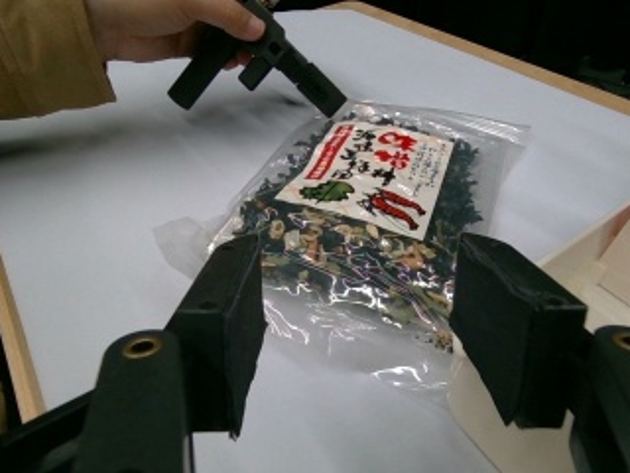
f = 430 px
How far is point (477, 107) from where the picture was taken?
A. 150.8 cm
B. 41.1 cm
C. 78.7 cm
B
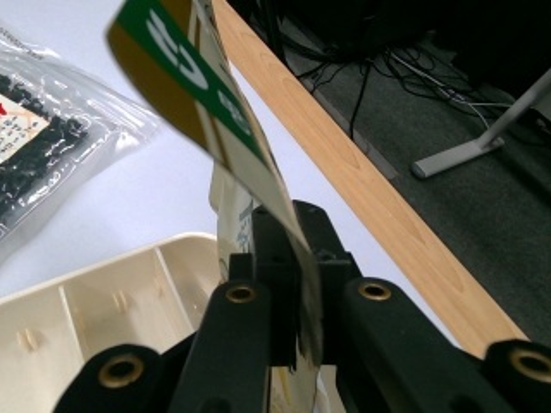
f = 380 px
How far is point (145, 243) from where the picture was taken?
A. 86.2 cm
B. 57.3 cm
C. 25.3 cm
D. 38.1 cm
C
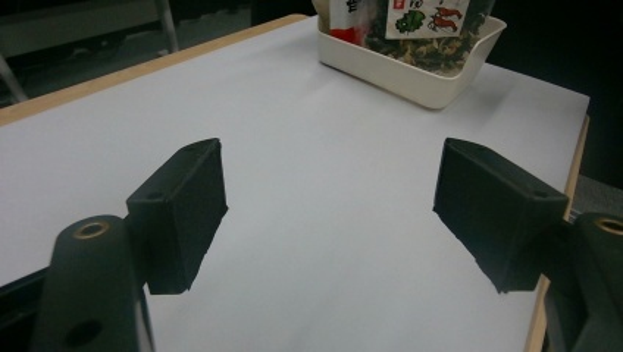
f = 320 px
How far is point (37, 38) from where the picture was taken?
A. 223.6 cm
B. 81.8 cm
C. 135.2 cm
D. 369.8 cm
C
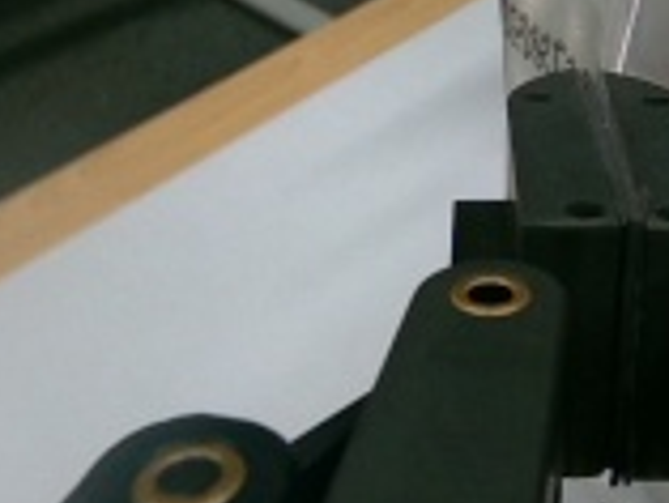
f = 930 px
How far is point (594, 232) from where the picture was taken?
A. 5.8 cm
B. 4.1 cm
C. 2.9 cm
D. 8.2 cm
D
